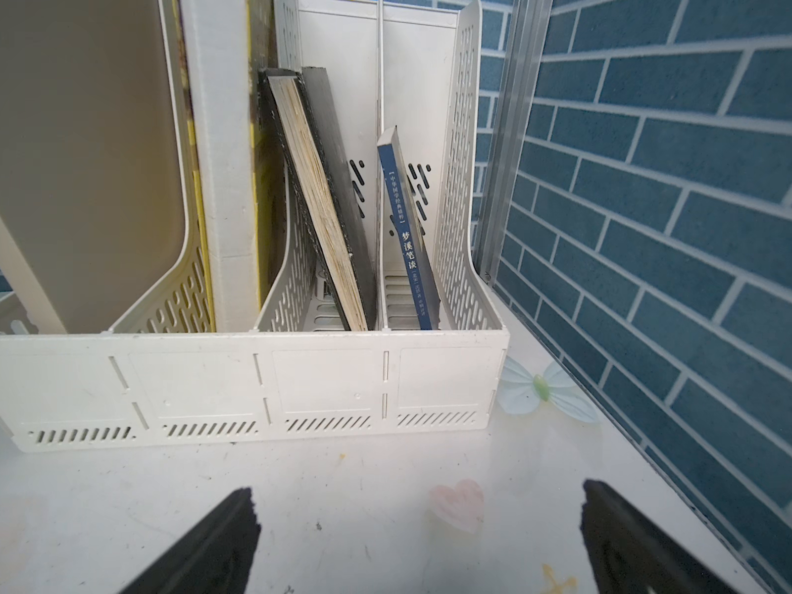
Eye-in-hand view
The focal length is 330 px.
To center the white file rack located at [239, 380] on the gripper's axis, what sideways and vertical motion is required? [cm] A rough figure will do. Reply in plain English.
Shift 11 cm to the left and 5 cm down.
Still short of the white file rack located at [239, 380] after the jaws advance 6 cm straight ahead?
Yes
